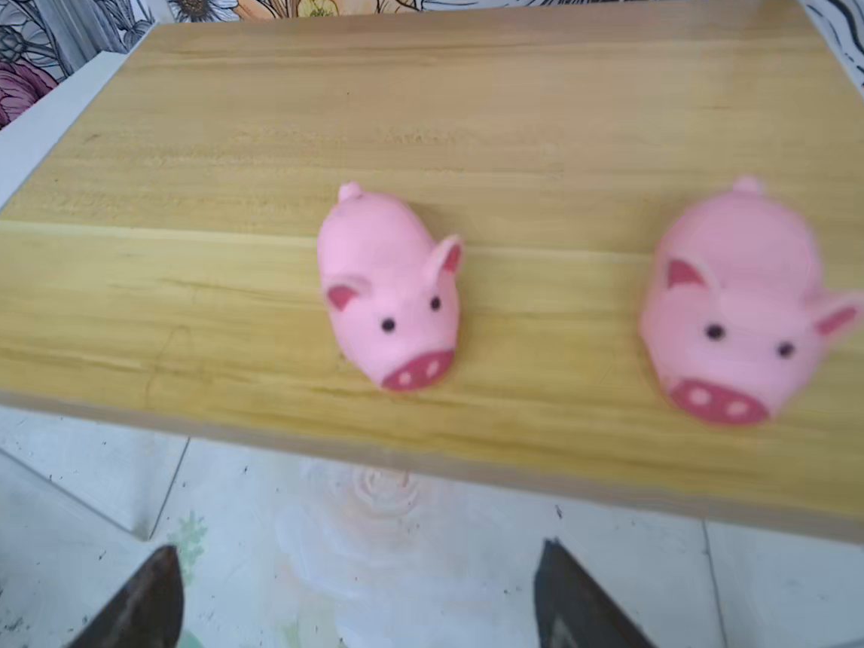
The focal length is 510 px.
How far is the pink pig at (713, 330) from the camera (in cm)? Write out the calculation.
Physical span ~ 4.1 cm
Opposite edges: (660, 383), (811, 233)
Span in the image = sqrt((811 - 660)**2 + (383 - 233)**2) = 213 px
Distance from the camera = focal length * physical span / span in the image = 510 * 4.1 / 213 = 9.8 cm
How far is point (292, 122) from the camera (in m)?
0.197
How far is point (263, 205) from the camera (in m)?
0.170
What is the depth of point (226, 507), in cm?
27.7
